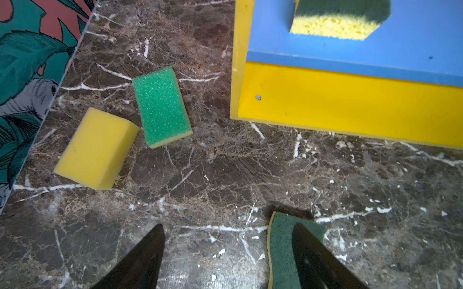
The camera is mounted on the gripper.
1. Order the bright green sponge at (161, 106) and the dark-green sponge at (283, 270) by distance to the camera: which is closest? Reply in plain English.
The dark-green sponge is nearer.
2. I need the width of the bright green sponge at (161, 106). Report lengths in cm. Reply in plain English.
About 6.8 cm, judging by the image.
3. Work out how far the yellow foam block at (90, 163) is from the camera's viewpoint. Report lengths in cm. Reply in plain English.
22.6 cm from the camera.
